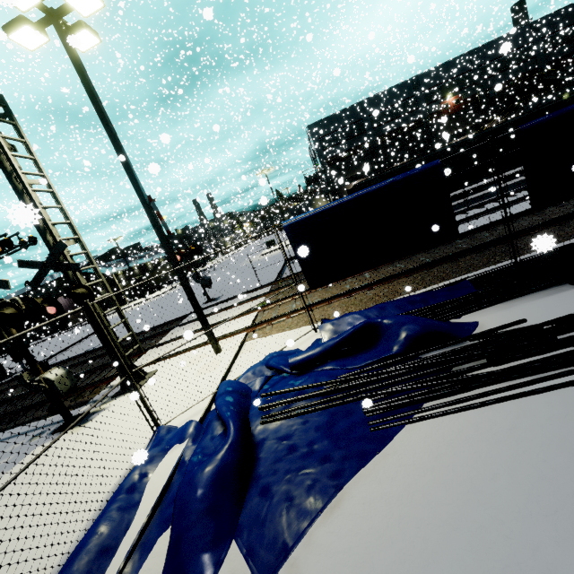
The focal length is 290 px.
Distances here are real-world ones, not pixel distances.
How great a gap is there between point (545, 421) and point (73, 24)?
1291 centimetres

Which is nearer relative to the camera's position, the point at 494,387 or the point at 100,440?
the point at 494,387

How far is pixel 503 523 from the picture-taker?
260cm

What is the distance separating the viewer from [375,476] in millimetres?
3469

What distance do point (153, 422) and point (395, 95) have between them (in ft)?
169

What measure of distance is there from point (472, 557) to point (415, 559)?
1.53 feet

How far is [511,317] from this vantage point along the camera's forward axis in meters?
5.41

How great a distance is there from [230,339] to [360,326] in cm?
535

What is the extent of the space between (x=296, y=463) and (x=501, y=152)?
70.5 ft

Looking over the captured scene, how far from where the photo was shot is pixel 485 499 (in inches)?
111

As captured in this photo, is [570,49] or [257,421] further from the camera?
[570,49]

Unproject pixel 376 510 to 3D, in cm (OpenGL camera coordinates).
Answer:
(97, -242, -311)

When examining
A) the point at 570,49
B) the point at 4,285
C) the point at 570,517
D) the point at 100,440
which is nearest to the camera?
the point at 570,517

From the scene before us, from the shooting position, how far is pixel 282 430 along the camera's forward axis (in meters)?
4.80

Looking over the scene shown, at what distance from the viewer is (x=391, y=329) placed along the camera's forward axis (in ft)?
18.9

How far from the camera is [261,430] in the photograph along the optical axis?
4957 mm

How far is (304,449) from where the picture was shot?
13.9 ft

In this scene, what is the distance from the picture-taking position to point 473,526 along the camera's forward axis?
8.75 feet

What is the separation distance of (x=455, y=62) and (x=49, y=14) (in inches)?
2025

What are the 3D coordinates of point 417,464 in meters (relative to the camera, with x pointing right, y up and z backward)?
(1.55, -2.11, -3.41)

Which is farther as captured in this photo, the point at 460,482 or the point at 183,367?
the point at 183,367

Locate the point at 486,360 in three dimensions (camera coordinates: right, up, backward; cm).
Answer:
(316, -116, -455)

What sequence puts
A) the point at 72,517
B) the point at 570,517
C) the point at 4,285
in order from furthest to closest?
the point at 4,285 → the point at 72,517 → the point at 570,517
